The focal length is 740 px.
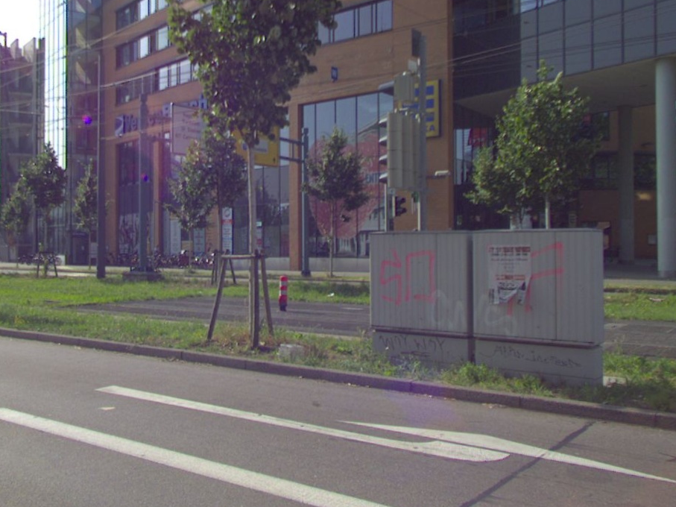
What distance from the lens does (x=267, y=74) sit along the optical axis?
9.17m

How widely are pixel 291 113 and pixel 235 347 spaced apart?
315 cm

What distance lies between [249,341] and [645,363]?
473cm

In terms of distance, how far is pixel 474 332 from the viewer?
8088 millimetres

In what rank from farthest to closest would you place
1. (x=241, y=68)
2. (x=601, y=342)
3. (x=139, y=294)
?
1. (x=139, y=294)
2. (x=241, y=68)
3. (x=601, y=342)

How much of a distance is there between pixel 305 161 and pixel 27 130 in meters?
46.9

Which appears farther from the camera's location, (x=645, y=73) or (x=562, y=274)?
(x=645, y=73)

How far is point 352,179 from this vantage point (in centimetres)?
3809

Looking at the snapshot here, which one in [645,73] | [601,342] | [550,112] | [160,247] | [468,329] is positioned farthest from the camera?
[160,247]

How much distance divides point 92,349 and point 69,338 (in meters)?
0.72

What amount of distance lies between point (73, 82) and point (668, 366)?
6540 cm

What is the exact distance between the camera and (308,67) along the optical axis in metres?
10.1

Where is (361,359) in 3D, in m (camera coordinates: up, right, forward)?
(-1.26, 0.26, 9.40)

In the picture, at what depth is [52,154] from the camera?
3284 centimetres

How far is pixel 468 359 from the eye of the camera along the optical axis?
26.6ft

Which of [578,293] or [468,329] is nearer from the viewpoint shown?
[578,293]

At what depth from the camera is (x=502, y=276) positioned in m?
7.89

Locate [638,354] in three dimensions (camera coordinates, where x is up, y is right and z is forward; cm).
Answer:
(-113, 342, 950)

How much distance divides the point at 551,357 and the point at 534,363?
0.16 meters

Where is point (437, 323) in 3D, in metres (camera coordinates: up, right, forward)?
(-0.72, 1.02, 8.23)

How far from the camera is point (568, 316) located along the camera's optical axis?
24.9 feet

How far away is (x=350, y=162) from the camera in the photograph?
122 feet

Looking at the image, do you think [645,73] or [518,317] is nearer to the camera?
[518,317]
